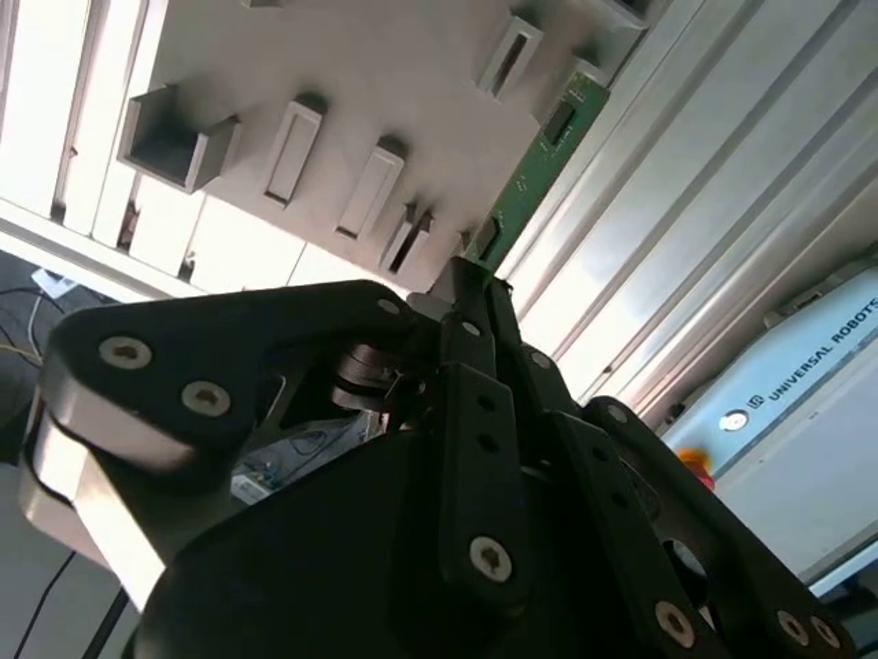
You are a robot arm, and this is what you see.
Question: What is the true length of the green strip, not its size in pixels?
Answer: 60 mm

